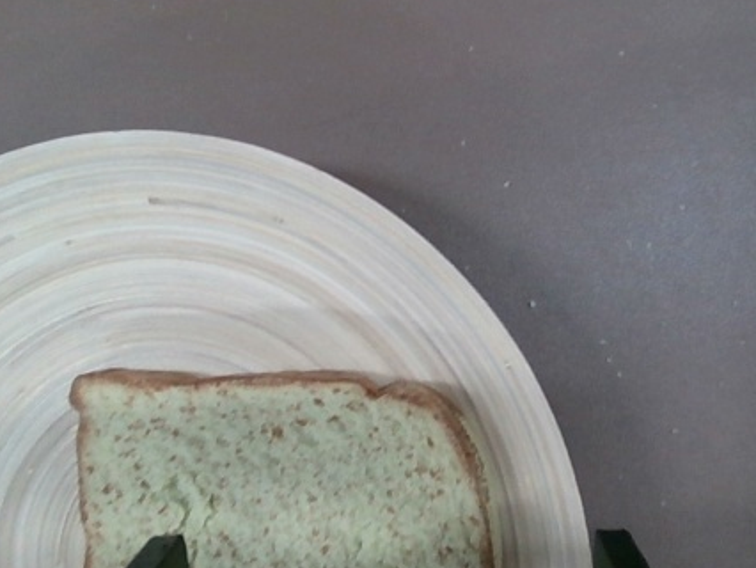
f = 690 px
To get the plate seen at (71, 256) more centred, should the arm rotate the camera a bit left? Yes.
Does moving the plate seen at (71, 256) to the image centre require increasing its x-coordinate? Yes.
